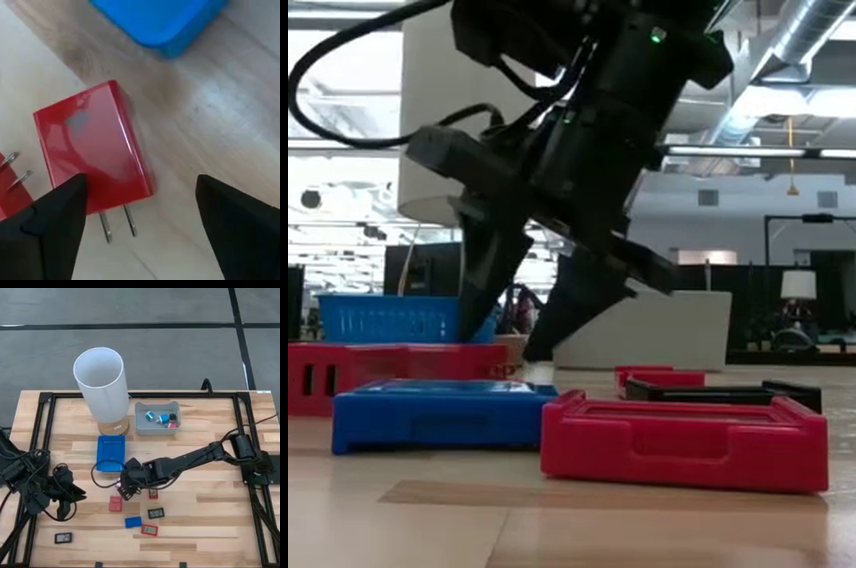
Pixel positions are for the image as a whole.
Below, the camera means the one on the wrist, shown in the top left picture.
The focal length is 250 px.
Input: How far away from the fingertips is the red plug block at (93, 145) (inches)? Roughly is fine.
Output: about 1 inch
